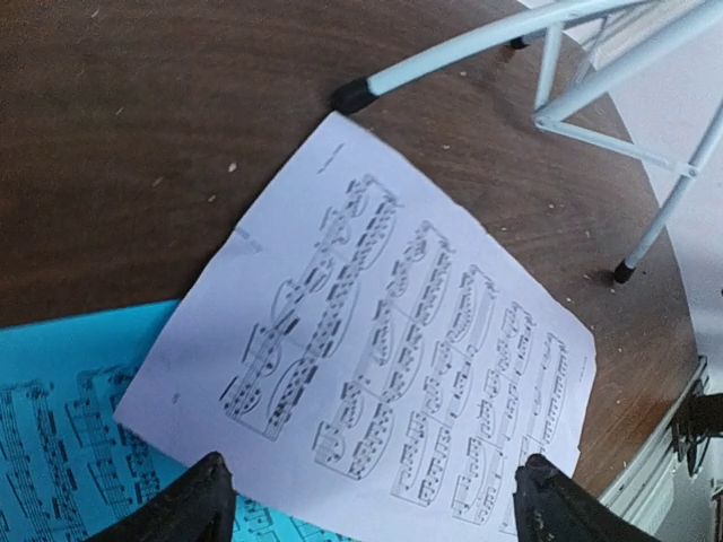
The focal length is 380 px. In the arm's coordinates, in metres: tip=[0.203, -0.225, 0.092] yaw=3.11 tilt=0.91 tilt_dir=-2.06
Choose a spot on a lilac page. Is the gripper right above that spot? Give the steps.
Lilac page: at (373, 339)
Spot straight below the gripper: (291, 454)
Error right in the picture: about 0.041 m
Error up in the picture: about 0.058 m
Picture right, in the arm's axes = (cos(yaw), sin(yaw)) = (cos(3.11), sin(3.11)) = (-1.000, 0.032)
Picture up, in the arm's axes = (-sin(yaw), cos(yaw)) = (-0.032, -1.000)
Move = error right * picture right + error up * picture up = 0.041 * (-1.000, 0.032) + 0.058 * (-0.032, -1.000) = (-0.043, -0.057) m
Goal = tip + move = (0.203, -0.225) + (-0.043, -0.057) = (0.160, -0.282) m
Distance to move = sqrt((-0.043)^2 + (-0.057)^2) = 0.071 m
Lined up (within 0.02 m)? 0.071 >= 0.02, so no
